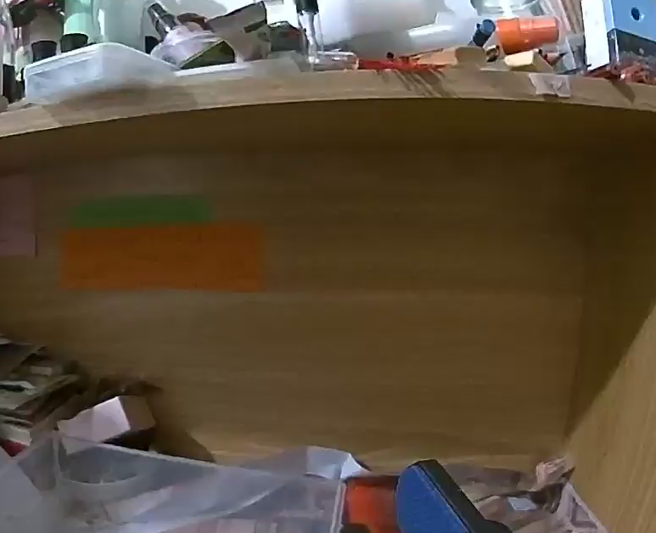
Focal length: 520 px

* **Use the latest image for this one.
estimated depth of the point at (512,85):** 9.6 inches
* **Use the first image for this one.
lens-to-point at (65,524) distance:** 14.4 inches
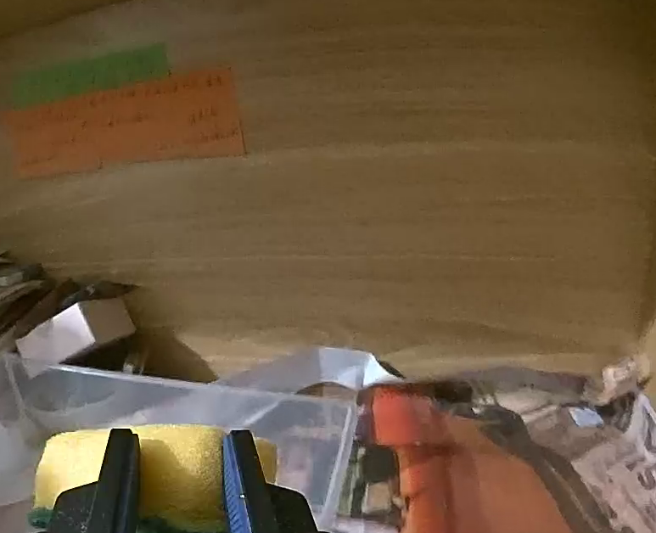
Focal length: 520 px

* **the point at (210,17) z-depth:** 13.1 inches
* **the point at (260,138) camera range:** 14.3 inches
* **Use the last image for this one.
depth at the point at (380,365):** 15.6 inches
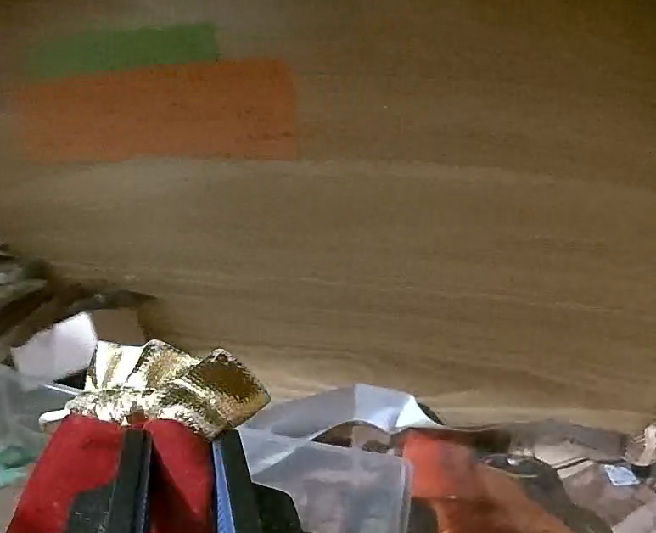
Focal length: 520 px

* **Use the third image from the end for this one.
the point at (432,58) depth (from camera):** 9.9 inches
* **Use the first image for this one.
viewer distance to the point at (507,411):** 19.2 inches
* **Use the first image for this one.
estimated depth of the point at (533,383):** 19.0 inches
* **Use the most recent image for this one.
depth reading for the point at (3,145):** 13.3 inches
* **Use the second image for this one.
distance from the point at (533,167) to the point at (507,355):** 5.7 inches
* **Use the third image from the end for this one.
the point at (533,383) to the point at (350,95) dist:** 14.1 inches
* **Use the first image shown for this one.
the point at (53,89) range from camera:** 9.2 inches
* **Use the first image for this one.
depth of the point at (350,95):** 9.8 inches
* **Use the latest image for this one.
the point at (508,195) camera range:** 12.5 inches
